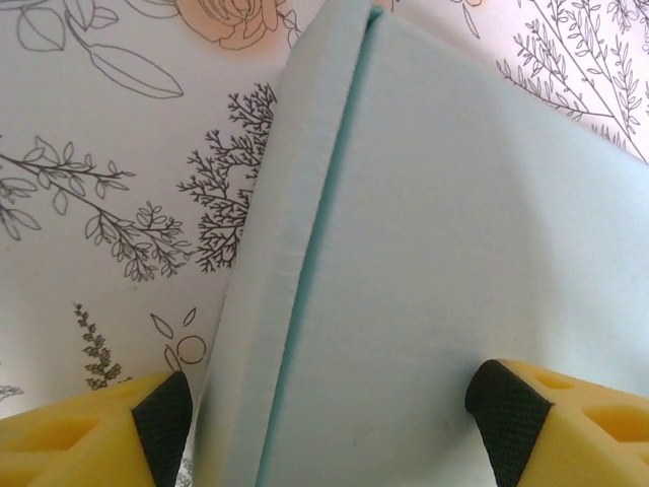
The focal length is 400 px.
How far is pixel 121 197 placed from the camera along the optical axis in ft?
0.30

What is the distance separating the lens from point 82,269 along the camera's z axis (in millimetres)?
90

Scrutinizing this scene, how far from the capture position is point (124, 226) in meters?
0.09

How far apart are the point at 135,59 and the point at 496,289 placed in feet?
0.34

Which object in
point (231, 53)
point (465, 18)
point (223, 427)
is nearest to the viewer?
point (223, 427)

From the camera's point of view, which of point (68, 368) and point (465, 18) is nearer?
point (68, 368)

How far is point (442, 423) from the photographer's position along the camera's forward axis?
0.298ft

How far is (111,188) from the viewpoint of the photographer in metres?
0.09

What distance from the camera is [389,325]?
8.3 centimetres

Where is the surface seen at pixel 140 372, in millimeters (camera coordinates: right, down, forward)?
(-46, 32, 97)

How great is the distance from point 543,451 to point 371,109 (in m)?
0.07

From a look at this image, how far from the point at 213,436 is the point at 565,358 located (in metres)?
0.10

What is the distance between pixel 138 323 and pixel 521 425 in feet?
0.29

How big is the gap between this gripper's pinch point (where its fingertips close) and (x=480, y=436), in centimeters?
3.8

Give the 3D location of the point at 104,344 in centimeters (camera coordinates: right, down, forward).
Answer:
(-5.3, 2.4, 9.3)

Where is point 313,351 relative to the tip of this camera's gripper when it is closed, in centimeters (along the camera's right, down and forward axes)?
(-0.5, -1.4, -1.8)

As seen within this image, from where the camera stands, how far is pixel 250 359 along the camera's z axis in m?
0.07

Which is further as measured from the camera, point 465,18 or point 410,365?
point 465,18

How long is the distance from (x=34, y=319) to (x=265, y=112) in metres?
0.07

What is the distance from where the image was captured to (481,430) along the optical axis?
0.315ft

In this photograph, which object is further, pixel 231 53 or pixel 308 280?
pixel 231 53

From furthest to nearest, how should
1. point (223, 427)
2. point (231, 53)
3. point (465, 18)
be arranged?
point (465, 18), point (231, 53), point (223, 427)

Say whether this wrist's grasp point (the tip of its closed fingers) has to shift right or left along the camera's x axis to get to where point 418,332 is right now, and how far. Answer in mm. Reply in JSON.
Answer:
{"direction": "right", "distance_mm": 18}

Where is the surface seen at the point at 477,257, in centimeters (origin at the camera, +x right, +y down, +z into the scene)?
(3.6, 0.3, 9.6)

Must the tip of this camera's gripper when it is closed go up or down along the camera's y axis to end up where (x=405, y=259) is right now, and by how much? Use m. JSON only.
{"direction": "up", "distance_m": 0.031}

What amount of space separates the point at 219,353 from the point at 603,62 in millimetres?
183

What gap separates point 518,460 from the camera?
7.6 centimetres
